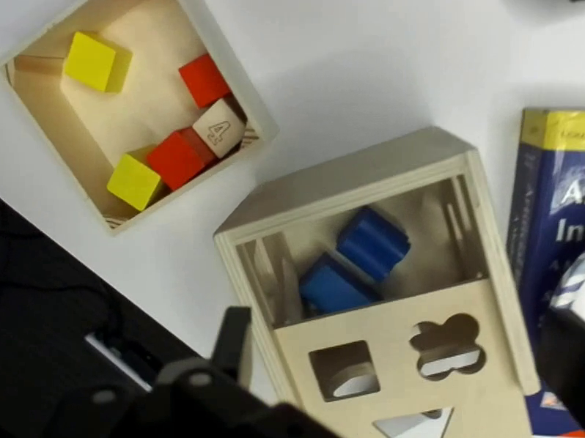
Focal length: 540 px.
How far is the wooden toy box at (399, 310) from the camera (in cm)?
29.3
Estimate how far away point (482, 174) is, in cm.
26.0
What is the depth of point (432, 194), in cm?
39.6
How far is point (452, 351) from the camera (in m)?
0.31
